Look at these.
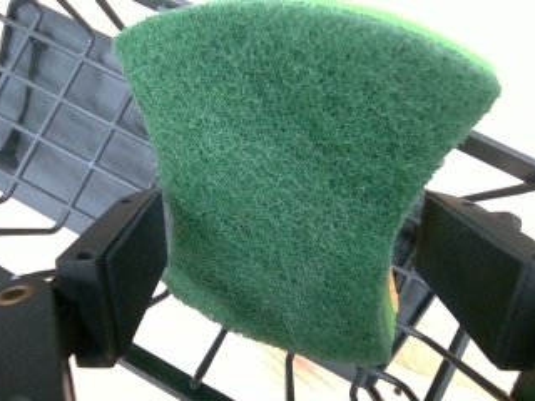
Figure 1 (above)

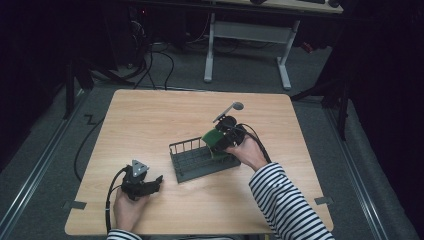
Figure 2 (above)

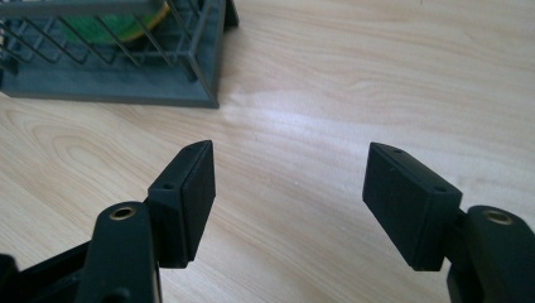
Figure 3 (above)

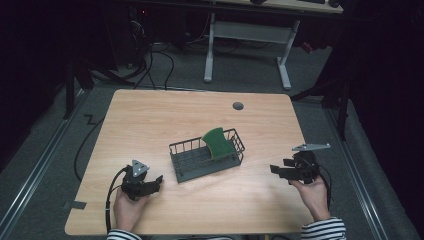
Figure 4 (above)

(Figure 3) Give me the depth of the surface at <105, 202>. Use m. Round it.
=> 0.21 metres.
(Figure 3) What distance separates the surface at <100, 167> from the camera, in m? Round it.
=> 0.23 metres.
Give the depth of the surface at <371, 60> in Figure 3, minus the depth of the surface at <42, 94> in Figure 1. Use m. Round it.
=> 0.05 metres.
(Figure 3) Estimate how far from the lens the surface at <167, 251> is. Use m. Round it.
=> 0.07 metres.
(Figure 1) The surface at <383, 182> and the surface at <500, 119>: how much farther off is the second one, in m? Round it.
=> 0.11 metres.
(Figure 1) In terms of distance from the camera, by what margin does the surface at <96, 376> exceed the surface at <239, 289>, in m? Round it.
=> 0.09 metres.
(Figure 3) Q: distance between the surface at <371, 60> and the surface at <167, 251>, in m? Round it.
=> 0.21 metres.
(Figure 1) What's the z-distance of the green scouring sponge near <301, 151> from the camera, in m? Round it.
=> 0.08 metres.
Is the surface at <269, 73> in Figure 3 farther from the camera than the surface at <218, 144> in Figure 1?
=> Yes.
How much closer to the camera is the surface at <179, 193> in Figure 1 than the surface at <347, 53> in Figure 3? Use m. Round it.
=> 0.14 metres.
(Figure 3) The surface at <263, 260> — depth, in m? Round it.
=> 0.18 metres.
